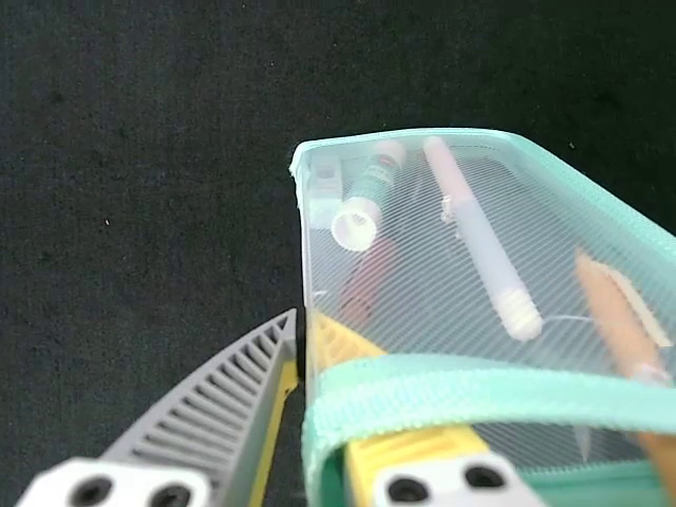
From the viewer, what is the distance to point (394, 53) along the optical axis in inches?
10.44

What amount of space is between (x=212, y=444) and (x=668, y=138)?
0.978 feet

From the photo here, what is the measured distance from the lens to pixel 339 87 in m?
0.266

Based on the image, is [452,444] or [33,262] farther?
[33,262]

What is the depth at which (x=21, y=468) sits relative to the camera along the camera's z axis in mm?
276

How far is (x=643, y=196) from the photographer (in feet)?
0.898

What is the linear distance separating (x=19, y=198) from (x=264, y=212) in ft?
0.449

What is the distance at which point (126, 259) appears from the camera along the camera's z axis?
0.271 m

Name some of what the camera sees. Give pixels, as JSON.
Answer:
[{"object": "pouch", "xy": [453, 284]}, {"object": "pale pink pen", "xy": [481, 254]}, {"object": "green-and-white tube", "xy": [363, 194]}]

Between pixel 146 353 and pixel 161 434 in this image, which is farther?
pixel 146 353

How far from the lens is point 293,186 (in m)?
0.270

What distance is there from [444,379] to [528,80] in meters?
0.231

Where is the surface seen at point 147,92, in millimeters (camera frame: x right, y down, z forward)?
(-99, -85, 266)

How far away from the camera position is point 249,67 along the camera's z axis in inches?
10.45

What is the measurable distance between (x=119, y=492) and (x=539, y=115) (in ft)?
0.889

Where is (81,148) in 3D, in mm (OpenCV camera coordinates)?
(-136, -55, 268)

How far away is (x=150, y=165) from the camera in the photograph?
0.269 meters
